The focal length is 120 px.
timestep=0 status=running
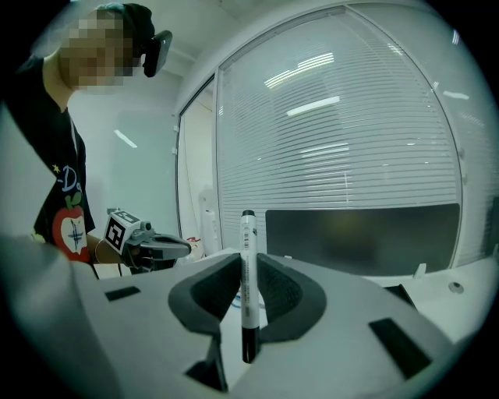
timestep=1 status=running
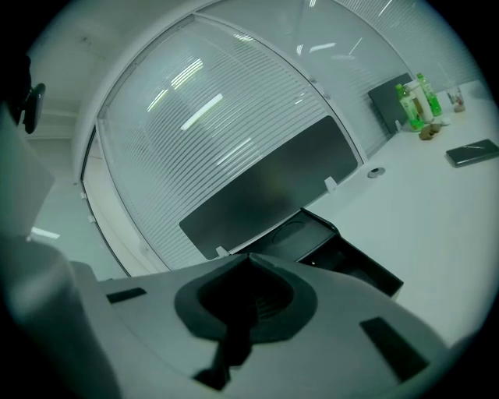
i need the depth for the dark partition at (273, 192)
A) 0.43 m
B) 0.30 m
A
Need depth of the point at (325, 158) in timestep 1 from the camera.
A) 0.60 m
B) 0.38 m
B
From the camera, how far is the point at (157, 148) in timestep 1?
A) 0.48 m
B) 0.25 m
A
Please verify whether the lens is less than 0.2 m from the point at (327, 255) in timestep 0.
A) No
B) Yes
A
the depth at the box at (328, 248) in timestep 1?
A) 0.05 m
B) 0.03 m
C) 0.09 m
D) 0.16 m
D
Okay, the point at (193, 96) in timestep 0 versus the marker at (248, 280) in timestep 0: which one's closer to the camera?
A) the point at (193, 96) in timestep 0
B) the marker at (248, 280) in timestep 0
B
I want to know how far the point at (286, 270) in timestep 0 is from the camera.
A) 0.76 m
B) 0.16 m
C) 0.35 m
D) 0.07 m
D
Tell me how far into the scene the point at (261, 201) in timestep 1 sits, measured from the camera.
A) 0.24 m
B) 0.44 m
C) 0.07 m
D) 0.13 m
B
